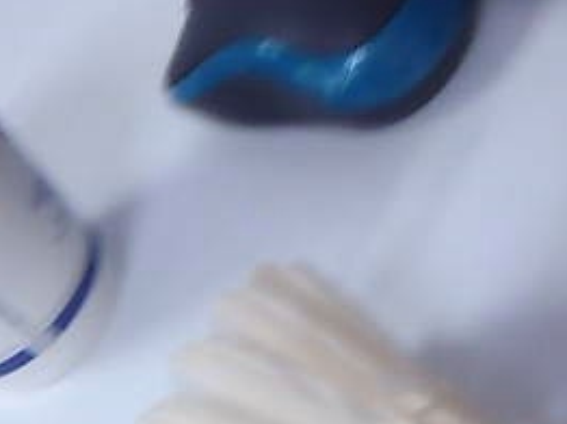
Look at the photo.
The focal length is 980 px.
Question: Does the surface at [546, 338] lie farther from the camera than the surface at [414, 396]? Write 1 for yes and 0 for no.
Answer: 1

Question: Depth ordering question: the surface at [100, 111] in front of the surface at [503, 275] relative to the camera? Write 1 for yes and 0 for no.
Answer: 0

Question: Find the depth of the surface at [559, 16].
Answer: 25 cm

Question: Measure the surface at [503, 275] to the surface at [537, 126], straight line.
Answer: 4 cm

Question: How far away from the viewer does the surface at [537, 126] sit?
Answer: 23 cm

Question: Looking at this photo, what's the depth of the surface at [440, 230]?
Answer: 22 cm

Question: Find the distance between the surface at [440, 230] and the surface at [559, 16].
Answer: 7 cm

